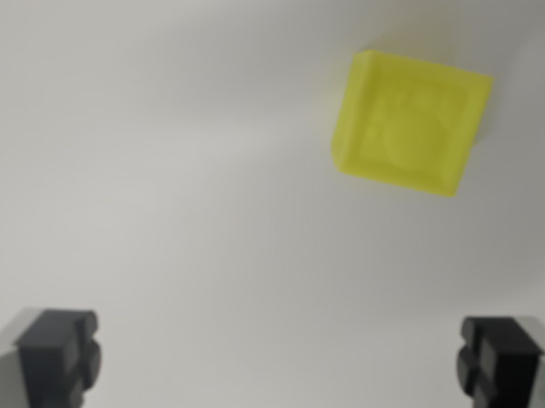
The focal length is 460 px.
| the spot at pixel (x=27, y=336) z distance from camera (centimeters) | 9.2 |
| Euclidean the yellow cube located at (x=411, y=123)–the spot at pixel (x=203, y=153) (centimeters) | 11.6 |
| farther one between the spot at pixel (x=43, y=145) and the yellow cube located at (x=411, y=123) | spot at pixel (x=43, y=145) |
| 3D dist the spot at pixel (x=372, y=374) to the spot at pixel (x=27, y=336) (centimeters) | 24.4 |
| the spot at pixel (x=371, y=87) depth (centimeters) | 19.3 |
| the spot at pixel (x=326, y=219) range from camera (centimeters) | 26.6 |
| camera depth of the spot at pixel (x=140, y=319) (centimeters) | 28.8 |
